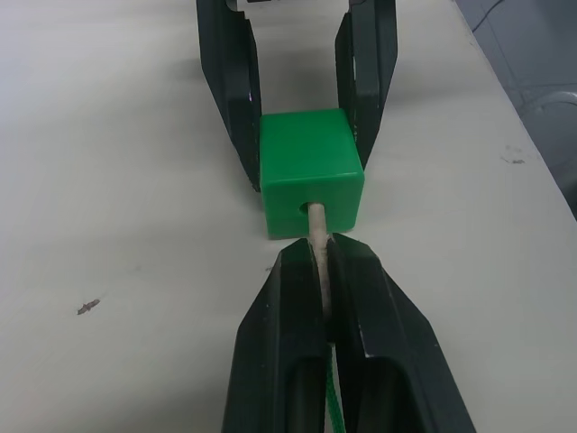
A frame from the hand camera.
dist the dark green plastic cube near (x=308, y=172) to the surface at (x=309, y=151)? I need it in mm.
9 millimetres

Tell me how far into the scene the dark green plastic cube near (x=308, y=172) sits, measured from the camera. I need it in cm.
10.0 centimetres

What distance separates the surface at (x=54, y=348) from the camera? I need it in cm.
10.7 centimetres

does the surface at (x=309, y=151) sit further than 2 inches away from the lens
Yes

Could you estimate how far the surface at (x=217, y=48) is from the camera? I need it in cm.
10.8 centimetres

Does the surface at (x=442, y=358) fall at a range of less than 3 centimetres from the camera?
No

